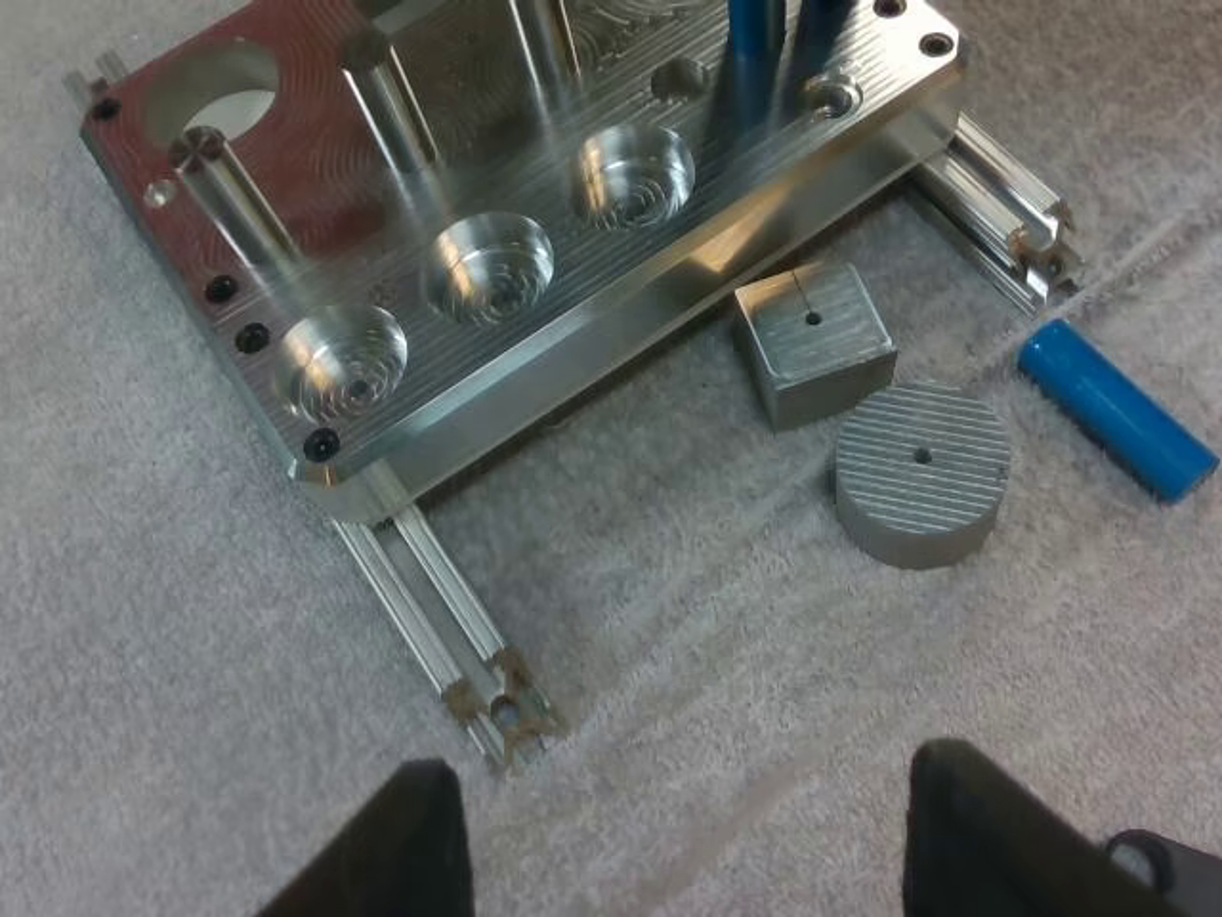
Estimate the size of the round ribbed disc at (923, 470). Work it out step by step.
Physical size ~ 5.4 cm
Edges: (923, 384), (923, 568)
Apparent size = 568 - 384 = 184 px
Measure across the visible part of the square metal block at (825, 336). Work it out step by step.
Physical size ~ 4.1 cm
Edges: (750, 363), (878, 319)
Apparent size = sqrt((878 - 750)**2 + (363 - 319)**2) = 135 px
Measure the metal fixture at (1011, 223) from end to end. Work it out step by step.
Physical size ~ 6.0 cm
Edges: (941, 154), (1071, 283)
Apparent size = sqrt((1071 - 941)**2 + (283 - 154)**2) = 183 px
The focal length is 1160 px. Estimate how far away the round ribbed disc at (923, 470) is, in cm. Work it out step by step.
Depth = focal length * physical size / apparent size = 1160 * 5.4 / 184 = 34.0 cm
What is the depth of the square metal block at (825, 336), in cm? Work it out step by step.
Depth = focal length * physical size / apparent size = 1160 * 4.1 / 135 = 35.2 cm
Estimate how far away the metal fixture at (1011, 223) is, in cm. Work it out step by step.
Depth = focal length * physical size / apparent size = 1160 * 6.0 / 183 = 38.0 cm
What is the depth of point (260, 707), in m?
0.360
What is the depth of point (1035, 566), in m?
0.346
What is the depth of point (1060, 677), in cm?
33.1
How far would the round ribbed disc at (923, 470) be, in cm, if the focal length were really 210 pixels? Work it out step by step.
Depth = focal length * physical size / apparent size = 210 * 5.4 / 184 = 6.2 cm
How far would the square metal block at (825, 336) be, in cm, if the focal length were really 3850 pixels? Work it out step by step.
Depth = focal length * physical size / apparent size = 3850 * 4.1 / 135 = 116.9 cm
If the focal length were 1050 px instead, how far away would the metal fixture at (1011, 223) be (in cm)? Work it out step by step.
Depth = focal length * physical size / apparent size = 1050 * 6.0 / 183 = 34.4 cm
